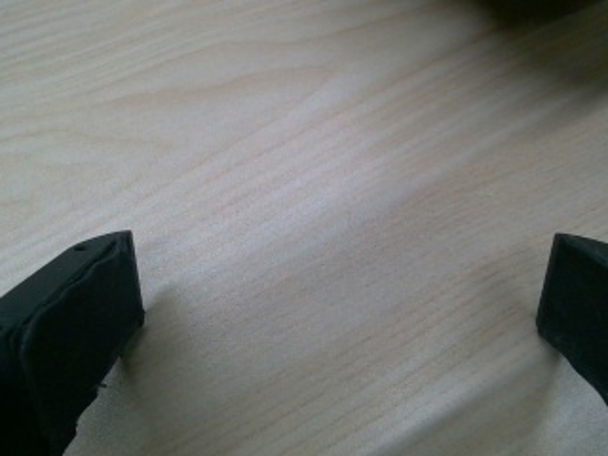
| spatial distance the surface at (206, 329) to the surface at (284, 175) | 4.7 cm |
| the surface at (206, 329) distance from viewpoint | 9.8 cm |
| viewer distance to the surface at (213, 232) | 10.9 cm |
